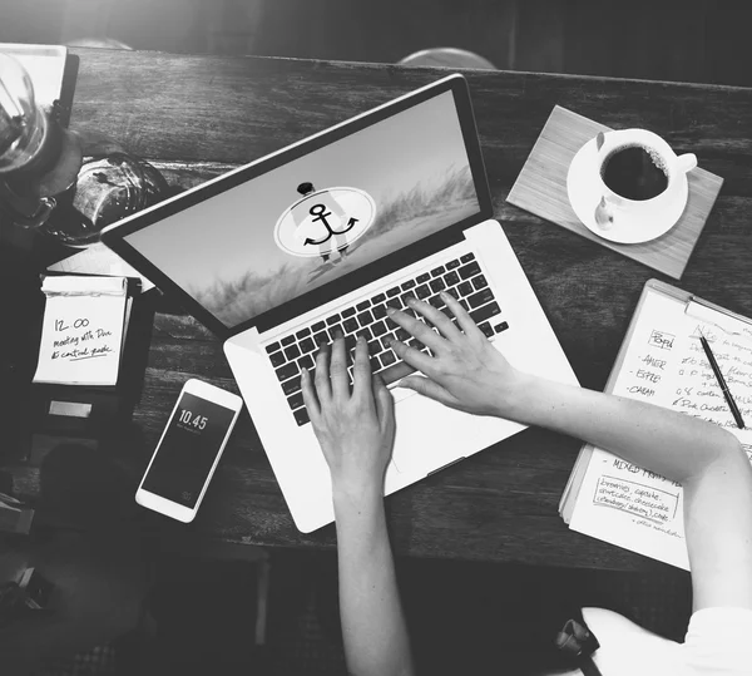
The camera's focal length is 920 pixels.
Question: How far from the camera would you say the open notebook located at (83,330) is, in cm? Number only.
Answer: 102.3

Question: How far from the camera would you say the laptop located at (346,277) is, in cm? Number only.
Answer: 103.8

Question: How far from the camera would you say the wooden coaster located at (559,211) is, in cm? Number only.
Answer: 105.7

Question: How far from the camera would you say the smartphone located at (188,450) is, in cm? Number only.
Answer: 103.4

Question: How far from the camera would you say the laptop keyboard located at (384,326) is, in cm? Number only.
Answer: 103.5

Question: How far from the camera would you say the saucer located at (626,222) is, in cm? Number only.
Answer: 103.2

